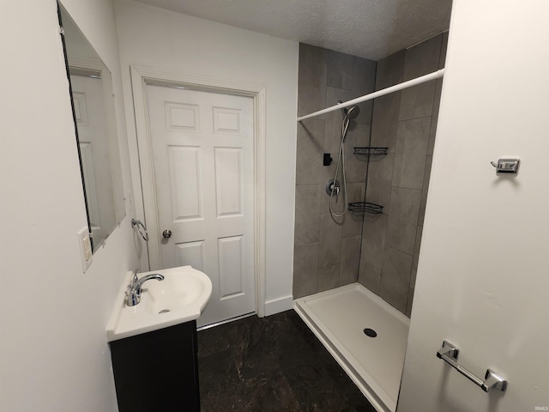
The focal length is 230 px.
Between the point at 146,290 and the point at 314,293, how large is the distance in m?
1.59

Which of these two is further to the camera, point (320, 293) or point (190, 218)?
point (320, 293)

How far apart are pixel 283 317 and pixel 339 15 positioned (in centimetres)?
238

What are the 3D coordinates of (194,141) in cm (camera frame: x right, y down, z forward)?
(-60, -48, 169)

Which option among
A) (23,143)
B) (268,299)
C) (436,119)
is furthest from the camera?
(268,299)

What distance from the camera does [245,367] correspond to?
1.60m

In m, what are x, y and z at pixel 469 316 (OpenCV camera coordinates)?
(0.65, 0.37, 0.75)

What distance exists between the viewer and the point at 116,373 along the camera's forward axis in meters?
0.93

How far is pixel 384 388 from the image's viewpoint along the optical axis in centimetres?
142

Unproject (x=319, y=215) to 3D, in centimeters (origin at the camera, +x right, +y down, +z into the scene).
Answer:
(43, 9, 216)

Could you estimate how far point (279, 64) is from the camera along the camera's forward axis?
69.5 inches

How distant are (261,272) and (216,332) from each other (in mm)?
616

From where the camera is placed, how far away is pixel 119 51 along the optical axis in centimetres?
137

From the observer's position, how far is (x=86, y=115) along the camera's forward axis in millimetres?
777

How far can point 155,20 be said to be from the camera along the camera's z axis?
4.63 feet

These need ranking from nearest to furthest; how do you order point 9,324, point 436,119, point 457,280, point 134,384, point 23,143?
point 9,324
point 23,143
point 457,280
point 134,384
point 436,119

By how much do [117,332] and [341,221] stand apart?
1930 millimetres

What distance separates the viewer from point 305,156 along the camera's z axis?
1988 mm

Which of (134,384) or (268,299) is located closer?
(134,384)

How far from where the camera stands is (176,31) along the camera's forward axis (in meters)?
1.47

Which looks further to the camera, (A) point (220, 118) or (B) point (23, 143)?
(A) point (220, 118)

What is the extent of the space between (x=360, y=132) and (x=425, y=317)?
1.73 metres
